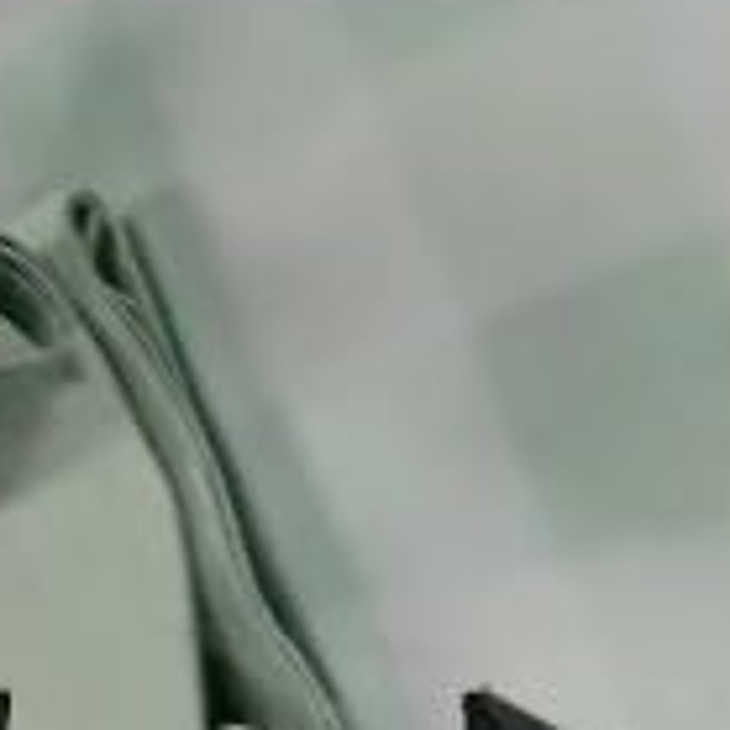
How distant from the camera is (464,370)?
0.652 ft

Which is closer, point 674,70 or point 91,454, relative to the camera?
point 674,70

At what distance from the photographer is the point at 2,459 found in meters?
0.258

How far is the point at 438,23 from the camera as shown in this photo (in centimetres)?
18.4

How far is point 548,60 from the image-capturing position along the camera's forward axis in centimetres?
17.7

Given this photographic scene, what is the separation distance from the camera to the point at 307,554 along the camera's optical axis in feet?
0.752

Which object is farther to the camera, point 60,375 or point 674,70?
point 60,375

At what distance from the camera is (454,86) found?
0.185m

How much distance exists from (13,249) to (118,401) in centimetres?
3.5

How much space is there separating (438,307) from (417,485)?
33mm

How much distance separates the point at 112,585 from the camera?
0.250 metres

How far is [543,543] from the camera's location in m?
0.201

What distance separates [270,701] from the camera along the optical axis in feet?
0.795

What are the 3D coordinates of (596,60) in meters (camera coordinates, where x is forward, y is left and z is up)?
(0.174, -0.031, 0.041)

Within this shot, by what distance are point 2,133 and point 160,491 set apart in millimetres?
77

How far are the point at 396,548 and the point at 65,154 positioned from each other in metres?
0.097

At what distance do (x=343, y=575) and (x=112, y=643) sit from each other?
63mm

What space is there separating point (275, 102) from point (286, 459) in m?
0.064

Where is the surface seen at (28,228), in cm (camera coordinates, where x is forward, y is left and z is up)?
(23.2, 6.5, 2.7)

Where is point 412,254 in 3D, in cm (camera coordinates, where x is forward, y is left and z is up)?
(19.7, -0.7, 1.7)
